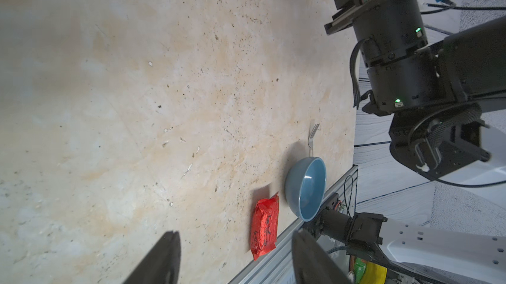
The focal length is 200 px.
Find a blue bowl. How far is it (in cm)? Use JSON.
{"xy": [300, 190], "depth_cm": 35.0}
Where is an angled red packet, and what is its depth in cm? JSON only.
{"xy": [264, 219], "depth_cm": 31.1}
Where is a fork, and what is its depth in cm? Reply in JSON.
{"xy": [314, 129], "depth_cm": 44.6}
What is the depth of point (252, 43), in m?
0.288
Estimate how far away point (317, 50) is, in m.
0.427
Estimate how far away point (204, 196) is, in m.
0.256
